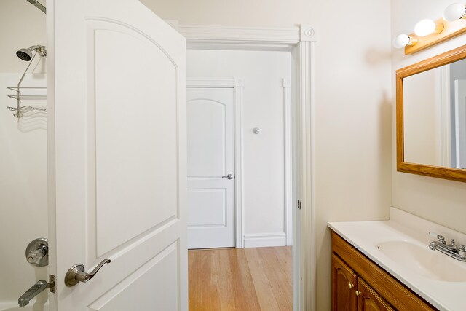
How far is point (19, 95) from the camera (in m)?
1.28
